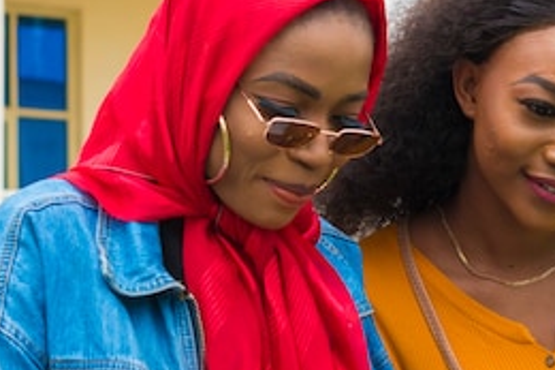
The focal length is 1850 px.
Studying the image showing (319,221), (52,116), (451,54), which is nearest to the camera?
(319,221)

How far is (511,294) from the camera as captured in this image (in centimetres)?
291

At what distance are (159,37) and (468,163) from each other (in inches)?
36.1

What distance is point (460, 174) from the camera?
2999 millimetres

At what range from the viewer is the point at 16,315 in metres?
2.06

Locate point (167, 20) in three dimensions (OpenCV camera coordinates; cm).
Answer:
(-13, -19, 220)

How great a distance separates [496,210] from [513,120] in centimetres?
22

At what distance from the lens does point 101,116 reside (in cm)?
226

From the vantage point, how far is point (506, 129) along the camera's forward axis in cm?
273

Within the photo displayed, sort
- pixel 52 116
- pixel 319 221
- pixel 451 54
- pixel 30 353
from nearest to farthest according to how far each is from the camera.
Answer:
1. pixel 30 353
2. pixel 319 221
3. pixel 451 54
4. pixel 52 116

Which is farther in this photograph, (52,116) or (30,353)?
(52,116)

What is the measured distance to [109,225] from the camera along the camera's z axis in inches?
85.3

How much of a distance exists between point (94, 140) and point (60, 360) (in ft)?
1.07

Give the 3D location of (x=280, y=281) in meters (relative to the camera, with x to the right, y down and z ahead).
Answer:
(0.00, 0.12, 2.27)

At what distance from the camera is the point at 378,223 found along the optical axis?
304 cm

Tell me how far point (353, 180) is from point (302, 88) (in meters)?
0.86

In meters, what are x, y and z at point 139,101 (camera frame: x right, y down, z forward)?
(-0.16, -0.10, 2.20)

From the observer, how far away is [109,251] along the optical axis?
2.14 metres

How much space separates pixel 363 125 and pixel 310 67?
0.13m

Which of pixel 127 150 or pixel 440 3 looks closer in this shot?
pixel 127 150

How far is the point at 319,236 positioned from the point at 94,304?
17.3 inches

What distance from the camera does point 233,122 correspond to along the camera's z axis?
85.1 inches
